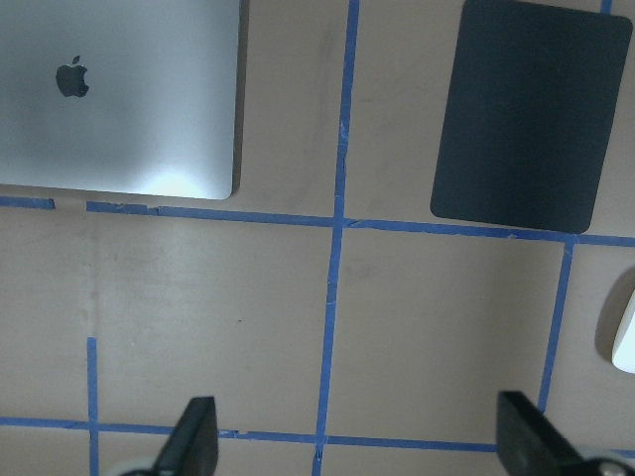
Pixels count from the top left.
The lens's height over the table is 45.7 centimeters.
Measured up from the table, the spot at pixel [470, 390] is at 0.0 centimeters.
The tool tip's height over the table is 31.1 centimeters.
